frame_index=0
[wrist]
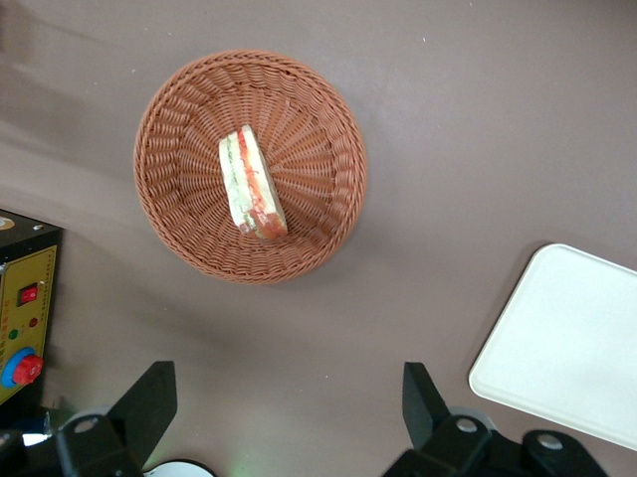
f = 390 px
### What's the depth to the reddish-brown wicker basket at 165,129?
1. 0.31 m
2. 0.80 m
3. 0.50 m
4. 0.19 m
3

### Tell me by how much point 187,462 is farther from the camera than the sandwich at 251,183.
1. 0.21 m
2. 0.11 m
1

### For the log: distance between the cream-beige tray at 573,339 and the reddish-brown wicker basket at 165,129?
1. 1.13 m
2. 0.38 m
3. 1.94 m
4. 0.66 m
4

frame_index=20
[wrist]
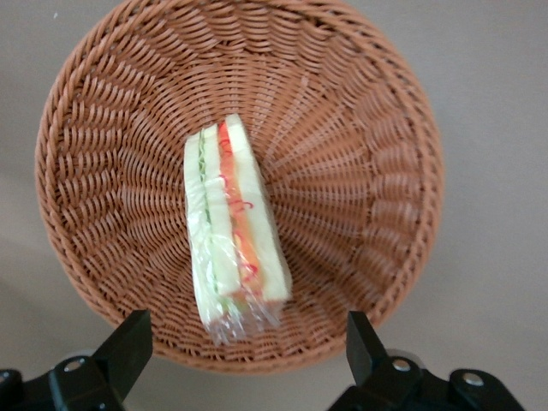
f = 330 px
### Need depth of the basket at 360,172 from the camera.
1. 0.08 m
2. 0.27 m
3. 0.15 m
2

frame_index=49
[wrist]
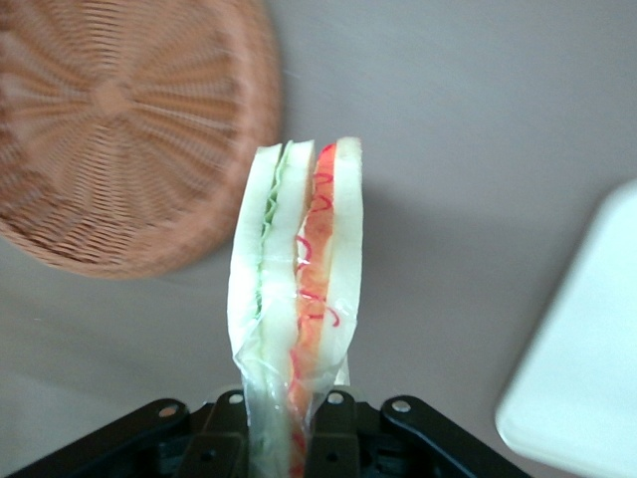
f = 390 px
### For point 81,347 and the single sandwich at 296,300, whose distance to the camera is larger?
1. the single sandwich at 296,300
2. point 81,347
2

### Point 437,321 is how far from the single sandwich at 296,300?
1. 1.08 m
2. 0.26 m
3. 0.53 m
2

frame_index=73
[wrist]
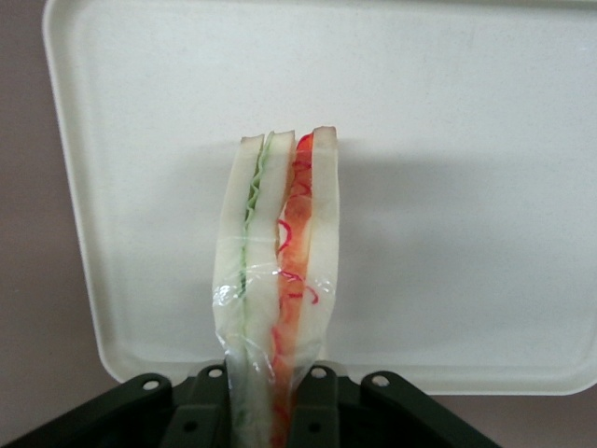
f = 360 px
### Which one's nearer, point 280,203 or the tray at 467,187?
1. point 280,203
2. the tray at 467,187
1

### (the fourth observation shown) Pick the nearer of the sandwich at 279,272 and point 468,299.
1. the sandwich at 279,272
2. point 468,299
1

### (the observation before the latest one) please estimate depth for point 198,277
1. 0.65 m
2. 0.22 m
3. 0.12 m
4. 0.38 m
4

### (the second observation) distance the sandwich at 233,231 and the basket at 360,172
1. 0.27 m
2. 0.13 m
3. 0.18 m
2

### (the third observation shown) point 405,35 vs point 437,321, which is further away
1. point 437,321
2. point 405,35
1

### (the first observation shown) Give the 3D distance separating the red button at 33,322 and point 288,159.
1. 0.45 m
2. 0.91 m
1

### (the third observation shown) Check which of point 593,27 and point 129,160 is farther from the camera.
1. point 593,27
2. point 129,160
2

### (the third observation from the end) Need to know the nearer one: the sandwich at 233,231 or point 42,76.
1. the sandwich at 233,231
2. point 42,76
1

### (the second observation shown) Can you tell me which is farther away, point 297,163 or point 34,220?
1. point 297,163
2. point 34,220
2

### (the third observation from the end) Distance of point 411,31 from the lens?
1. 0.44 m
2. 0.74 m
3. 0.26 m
3

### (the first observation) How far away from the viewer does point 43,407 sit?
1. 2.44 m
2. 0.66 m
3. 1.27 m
2

